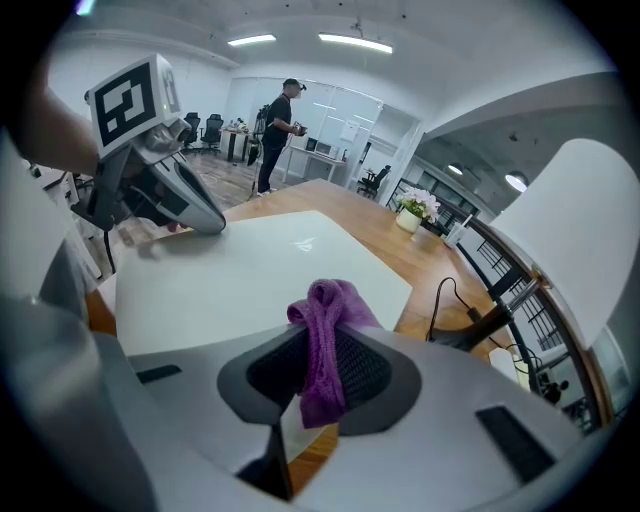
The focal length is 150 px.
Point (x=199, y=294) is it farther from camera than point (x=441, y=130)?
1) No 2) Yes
1
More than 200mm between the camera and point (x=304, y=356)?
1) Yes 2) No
2
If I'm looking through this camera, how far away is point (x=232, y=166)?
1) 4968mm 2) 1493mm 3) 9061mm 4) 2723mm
4
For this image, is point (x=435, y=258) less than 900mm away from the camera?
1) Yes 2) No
1
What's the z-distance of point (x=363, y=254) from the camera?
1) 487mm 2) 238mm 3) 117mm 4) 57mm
2
